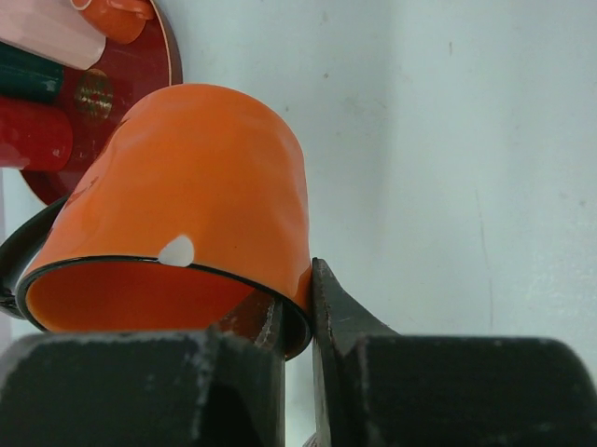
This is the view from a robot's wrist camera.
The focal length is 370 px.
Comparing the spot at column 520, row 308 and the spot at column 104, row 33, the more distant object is the spot at column 104, row 33.
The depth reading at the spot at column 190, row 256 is 9 centimetres.
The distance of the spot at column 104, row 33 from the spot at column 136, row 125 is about 38 centimetres.
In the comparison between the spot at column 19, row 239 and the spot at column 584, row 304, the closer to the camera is the spot at column 19, row 239.
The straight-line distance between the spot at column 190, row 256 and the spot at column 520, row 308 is 28 centimetres.
